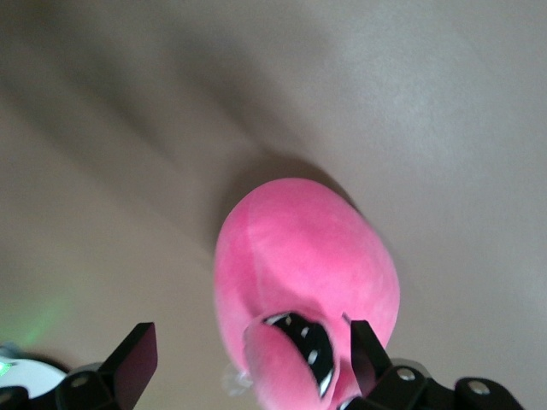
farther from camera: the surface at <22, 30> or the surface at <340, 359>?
surface at <22, 30>
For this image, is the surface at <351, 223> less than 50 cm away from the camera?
Yes.
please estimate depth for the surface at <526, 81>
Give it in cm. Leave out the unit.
25.2
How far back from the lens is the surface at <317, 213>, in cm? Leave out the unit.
24.8
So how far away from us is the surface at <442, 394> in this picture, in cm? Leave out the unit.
10.0
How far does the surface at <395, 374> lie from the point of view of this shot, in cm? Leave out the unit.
10.3
